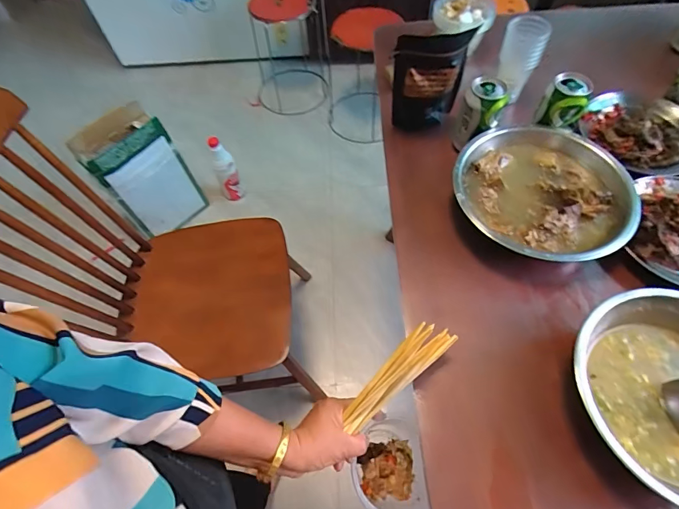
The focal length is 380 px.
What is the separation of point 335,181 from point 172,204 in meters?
0.651

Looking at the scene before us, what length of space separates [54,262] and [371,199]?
1.131 meters

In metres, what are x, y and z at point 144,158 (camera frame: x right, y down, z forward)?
(-0.617, -0.302, 1.201)

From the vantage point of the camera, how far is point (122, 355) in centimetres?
31.4

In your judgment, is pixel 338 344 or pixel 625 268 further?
pixel 338 344

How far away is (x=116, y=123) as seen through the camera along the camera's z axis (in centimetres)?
118.6

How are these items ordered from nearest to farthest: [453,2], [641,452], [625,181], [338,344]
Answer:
[641,452] < [625,181] < [453,2] < [338,344]

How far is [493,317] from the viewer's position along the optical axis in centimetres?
51.9

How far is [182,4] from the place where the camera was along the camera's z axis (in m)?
1.746

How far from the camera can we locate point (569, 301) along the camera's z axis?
1.697 feet

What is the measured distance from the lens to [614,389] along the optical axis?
1.453 ft

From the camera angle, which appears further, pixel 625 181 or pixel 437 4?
pixel 437 4

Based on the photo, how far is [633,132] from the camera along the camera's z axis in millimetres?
622

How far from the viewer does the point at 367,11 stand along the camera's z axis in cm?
140.3

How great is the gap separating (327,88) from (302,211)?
26.99 inches

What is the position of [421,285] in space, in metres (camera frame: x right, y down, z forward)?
(0.117, 0.043, 0.542)

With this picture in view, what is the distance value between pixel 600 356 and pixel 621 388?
0.128 ft

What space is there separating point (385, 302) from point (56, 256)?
0.921 metres

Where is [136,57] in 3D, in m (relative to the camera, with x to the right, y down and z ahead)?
(-1.140, -1.108, 2.137)

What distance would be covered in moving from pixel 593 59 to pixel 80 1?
233.0 cm

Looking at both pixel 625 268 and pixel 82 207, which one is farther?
pixel 82 207

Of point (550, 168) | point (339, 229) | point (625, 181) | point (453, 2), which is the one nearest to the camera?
point (625, 181)

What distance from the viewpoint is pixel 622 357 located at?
1.503ft
